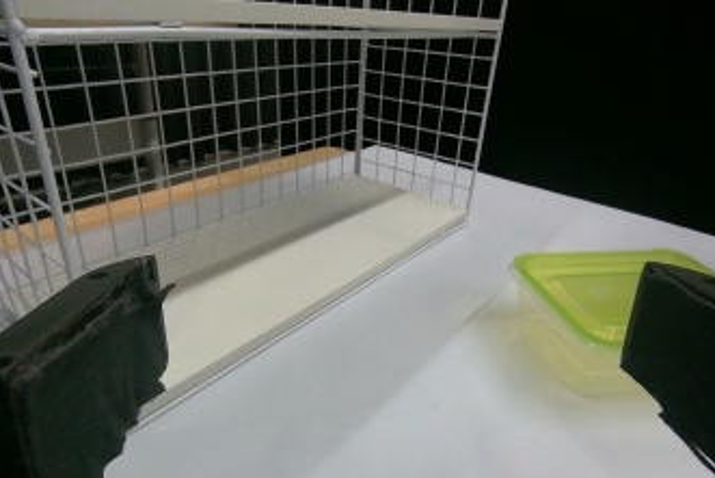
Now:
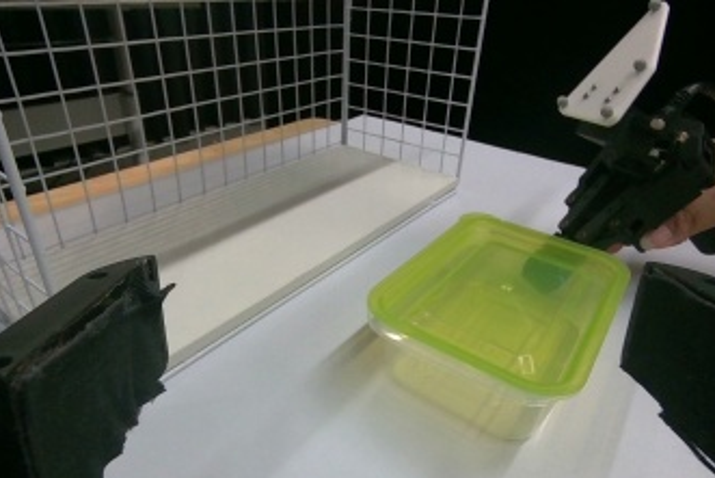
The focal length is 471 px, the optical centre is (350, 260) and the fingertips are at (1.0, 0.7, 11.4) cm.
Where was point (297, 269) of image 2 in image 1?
[310, 295]
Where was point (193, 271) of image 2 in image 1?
[209, 296]
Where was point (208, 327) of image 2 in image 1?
[224, 350]
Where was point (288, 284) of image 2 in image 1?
[302, 310]
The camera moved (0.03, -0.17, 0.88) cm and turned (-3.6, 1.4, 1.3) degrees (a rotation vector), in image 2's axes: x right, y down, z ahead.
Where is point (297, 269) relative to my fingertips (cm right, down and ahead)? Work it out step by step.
In image 1: (310, 295)
Lens distortion: small
Without the rotation = (310, 295) rotated by (3.6, -1.4, -1.3) degrees = (299, 266)
Parallax in y = 266 − 269 = -3 px, too small to triangulate
Estimated depth ≈ 33.6 cm
Right of the camera = (x − centre x) × depth / focal length = (297 − 350) × 33.6 / 471 = -3.8 cm
Down from the camera = (y − centre y) × depth / focal length = (269 − 260) × 33.6 / 471 = 0.6 cm
Offset = (right, down, depth) − fingertips = (-3.8, 0.6, 33.6) − (1.0, 0.7, 11.4) = (-4.8, -0.1, 22.2) cm
Is that point where the fingertips would close? no
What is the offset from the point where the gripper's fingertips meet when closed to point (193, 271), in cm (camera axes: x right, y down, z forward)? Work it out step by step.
In image 1: (209, 296)
Lens distortion: small
Without the rotation = (209, 296) rotated by (3.6, -1.4, -1.3) degrees = (197, 270)
Parallax in x = 197 − 193 = 4 px, too small to triangulate
Estimated depth ≈ 32.7 cm
Right of the camera = (x − centre x) × depth / focal length = (193 − 350) × 32.7 / 471 = -10.9 cm
Down from the camera = (y − centre y) × depth / focal length = (271 − 260) × 32.7 / 471 = 0.8 cm
Offset = (right, down, depth) − fingertips = (-10.9, 0.8, 32.7) − (1.0, 0.7, 11.4) = (-11.9, 0.1, 21.3) cm
Is that point where the fingertips would close? no
